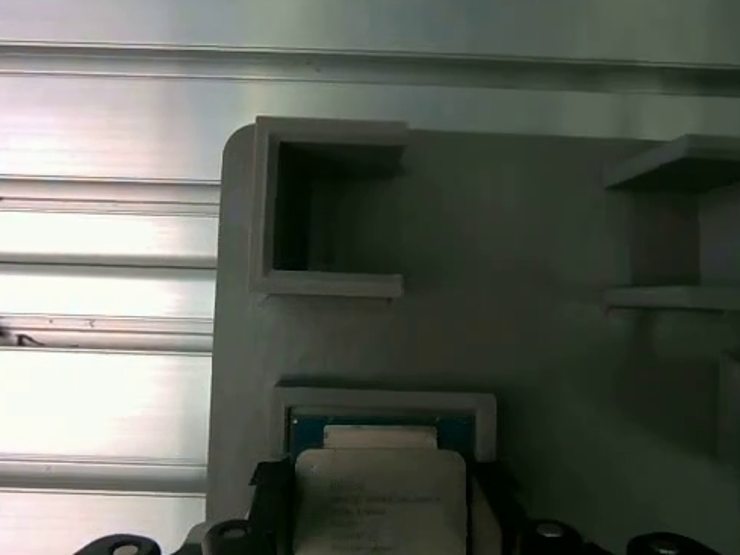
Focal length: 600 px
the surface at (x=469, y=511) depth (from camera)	5.7 inches
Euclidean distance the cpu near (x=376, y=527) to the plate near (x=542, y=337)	2.7 inches
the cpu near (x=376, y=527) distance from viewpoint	5.7 inches
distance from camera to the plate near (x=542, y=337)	6.6 inches
